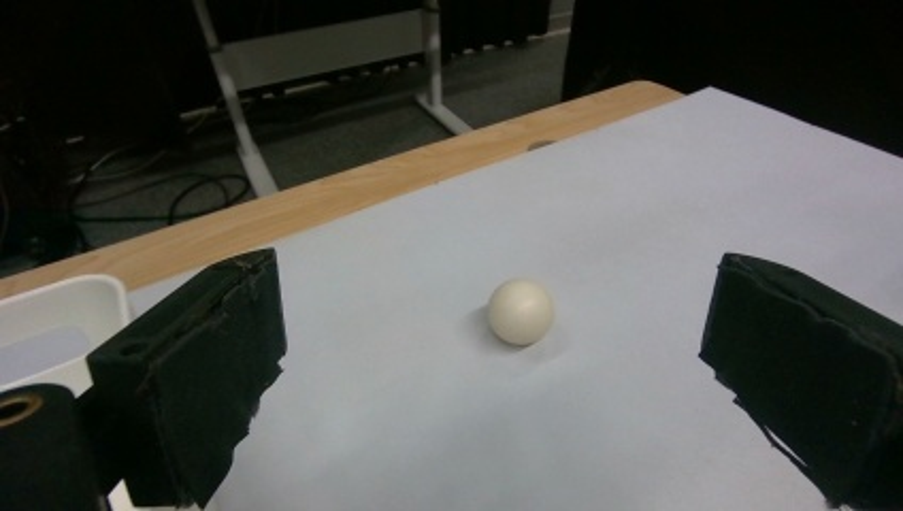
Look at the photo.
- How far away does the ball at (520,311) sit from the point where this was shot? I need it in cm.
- 26.6 cm
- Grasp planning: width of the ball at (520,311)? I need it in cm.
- 4.0 cm
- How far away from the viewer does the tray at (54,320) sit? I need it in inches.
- 8.1 in
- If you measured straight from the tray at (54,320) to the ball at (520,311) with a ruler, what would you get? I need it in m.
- 0.225 m
